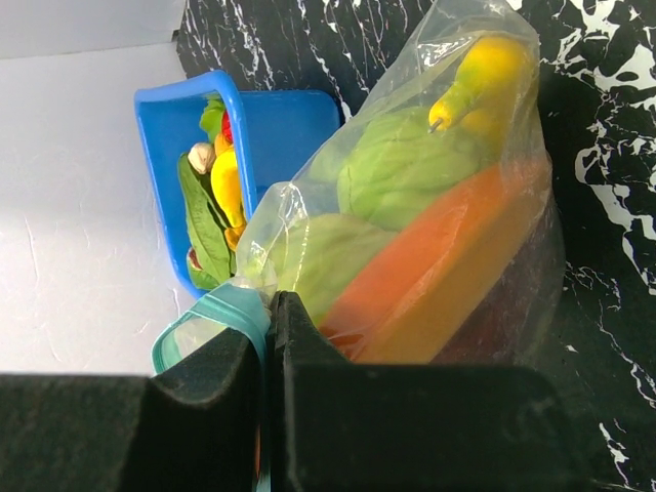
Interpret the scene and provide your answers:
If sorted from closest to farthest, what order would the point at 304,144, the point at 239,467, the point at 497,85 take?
the point at 239,467
the point at 497,85
the point at 304,144

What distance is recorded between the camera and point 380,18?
1.195ft

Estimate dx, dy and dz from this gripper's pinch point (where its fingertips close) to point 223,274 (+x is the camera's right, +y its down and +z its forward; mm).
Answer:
(-119, 18, 430)

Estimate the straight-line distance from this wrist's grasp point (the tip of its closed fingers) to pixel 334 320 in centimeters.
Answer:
2.2

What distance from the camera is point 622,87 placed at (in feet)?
0.787

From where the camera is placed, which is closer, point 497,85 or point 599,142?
point 497,85

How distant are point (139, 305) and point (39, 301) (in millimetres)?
147

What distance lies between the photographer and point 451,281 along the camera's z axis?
0.166 meters

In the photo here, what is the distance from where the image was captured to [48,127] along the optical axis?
0.700 m

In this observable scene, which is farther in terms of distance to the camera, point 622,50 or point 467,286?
point 622,50

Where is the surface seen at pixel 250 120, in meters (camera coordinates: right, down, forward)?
(-0.066, -0.106, 0.371)

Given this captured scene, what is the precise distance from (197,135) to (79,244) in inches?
10.17

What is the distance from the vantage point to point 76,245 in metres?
0.682

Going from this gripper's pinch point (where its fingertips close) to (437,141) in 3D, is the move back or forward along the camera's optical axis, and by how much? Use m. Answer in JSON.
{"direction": "forward", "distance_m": 0.043}

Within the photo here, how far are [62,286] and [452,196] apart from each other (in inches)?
26.47

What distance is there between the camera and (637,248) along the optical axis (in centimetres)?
25.6

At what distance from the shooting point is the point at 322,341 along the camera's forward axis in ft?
0.332

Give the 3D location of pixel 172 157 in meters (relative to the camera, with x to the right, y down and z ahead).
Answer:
(-0.243, -0.138, 0.678)

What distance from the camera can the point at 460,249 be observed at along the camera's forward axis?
0.171 m

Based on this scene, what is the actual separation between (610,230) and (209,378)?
263 millimetres

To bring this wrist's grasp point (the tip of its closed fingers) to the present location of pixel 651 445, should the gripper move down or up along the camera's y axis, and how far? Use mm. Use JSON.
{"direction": "down", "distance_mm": 103}

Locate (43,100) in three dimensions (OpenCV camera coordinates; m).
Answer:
(-0.475, -0.242, 0.705)

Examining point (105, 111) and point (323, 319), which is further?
point (105, 111)

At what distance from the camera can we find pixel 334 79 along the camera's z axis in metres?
0.437

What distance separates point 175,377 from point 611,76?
0.265 metres

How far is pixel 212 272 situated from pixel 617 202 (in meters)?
0.462

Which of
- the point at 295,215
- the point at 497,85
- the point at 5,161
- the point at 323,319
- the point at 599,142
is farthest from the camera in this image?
the point at 5,161
